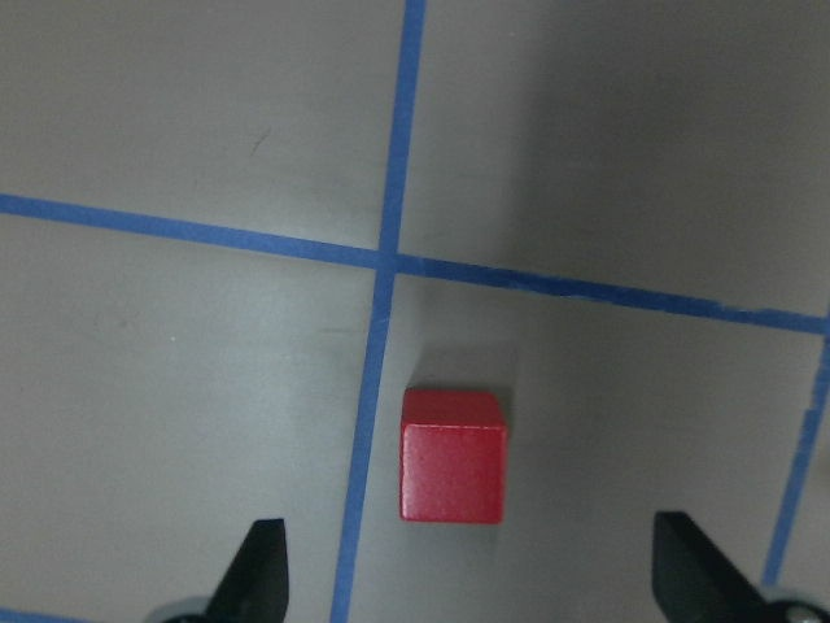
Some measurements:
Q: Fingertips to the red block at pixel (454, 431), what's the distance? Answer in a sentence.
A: The gap from the gripper tips to the red block at pixel (454, 431) is around 103 mm.
